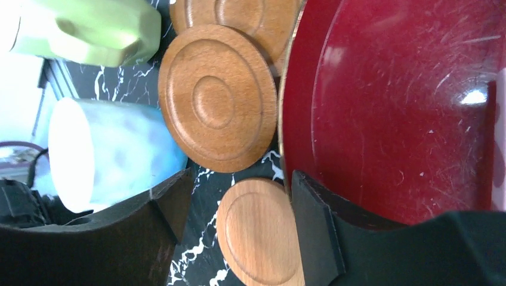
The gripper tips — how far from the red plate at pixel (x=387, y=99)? ~92 mm
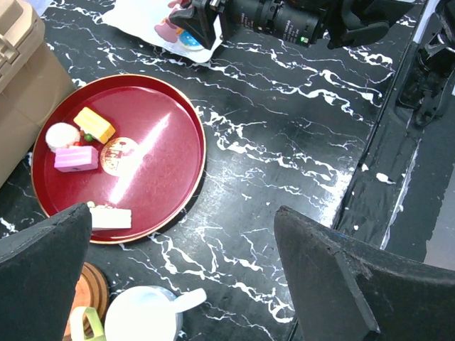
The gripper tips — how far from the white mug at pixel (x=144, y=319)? ~271 mm
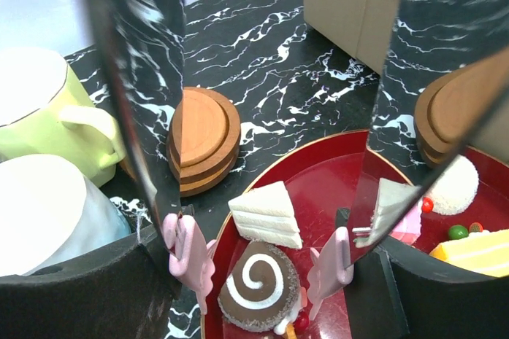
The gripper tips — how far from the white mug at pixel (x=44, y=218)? ~142 mm
